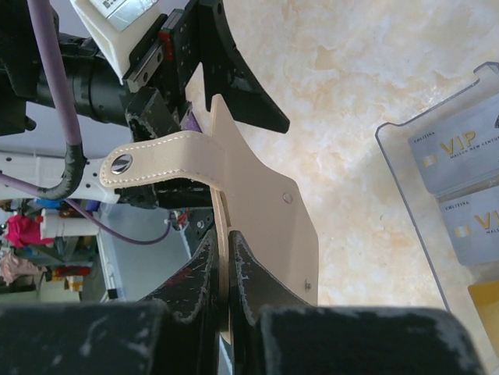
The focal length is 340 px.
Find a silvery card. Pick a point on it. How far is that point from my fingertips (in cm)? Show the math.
Where the fingertips would meet: at (226, 236), depth ≈ 14.9 cm
Silvery card: at (479, 144), depth ≈ 26.6 cm
Ahead = object depth - fingertip depth = 26.6 - 14.9 = 11.7 cm
Right of the fingertips ≈ 19.9 cm
Down from the fingertips ≈ -5.7 cm
Straight-line distance = sqrt(ahead^2 + right^2 + down^2) = sqrt(11.7^2 + 19.9^2 + (-5.7)^2) = 23.8 cm
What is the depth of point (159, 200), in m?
0.243
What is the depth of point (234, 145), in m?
0.161
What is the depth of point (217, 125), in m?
0.154
